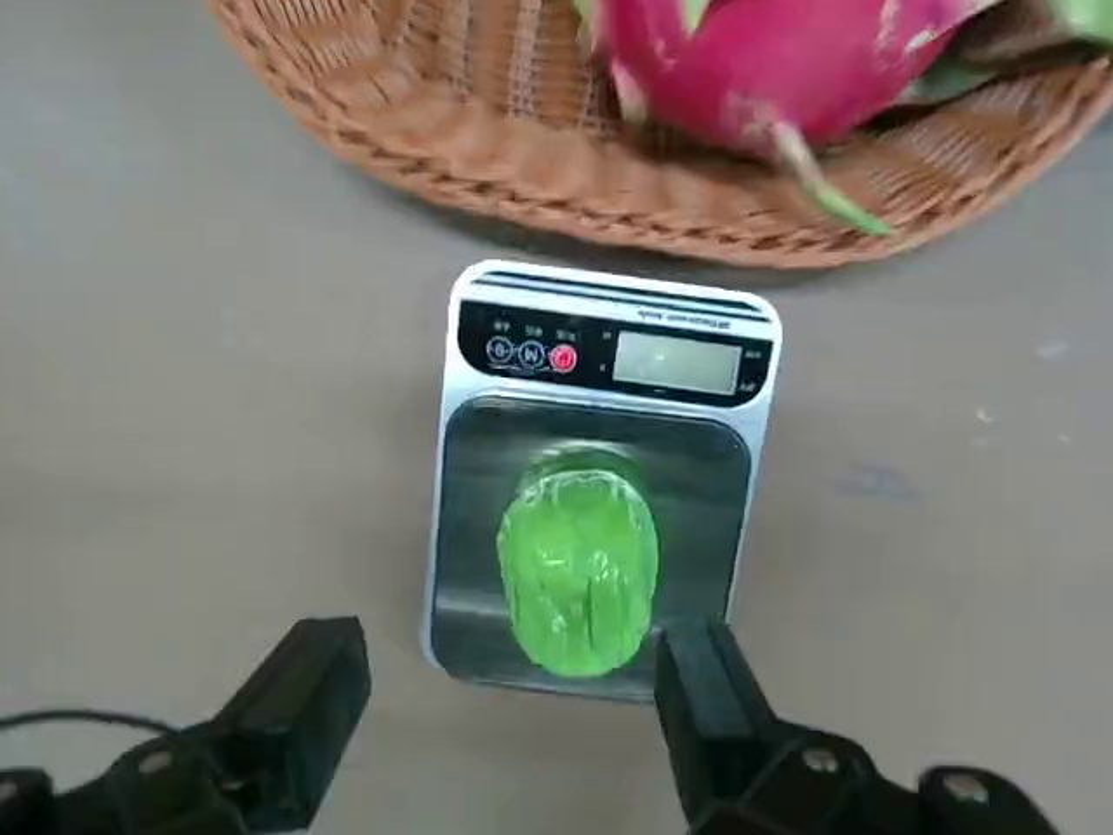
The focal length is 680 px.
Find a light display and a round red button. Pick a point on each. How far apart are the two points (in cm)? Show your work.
Light display: pixel (675, 362), depth: about 29.9 cm
Round red button: pixel (562, 359), depth: about 30.1 cm
Offset in the image plane: about 5.0 cm
Depth offset = 30.1 - 29.9 = 0.2 cm
Distance = sqrt(offset in the image plane^2 + depth offset^2) = sqrt(5.0^2 + 0.2^2) = 5.0 cm
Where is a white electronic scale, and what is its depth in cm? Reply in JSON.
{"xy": [433, 576], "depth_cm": 32.1}
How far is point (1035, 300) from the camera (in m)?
0.31
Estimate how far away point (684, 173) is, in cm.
27.2
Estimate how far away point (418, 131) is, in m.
0.26
